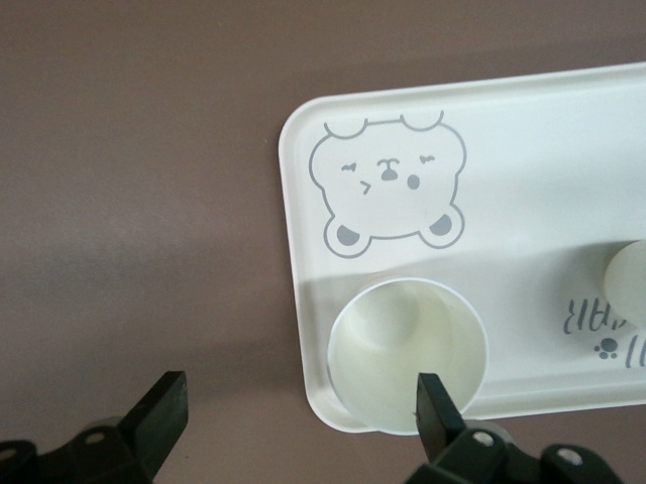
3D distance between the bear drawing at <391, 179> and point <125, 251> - 18.7 centimeters
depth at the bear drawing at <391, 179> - 25.9 centimeters
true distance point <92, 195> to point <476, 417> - 30.2 centimeters
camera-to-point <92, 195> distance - 26.4 centimeters
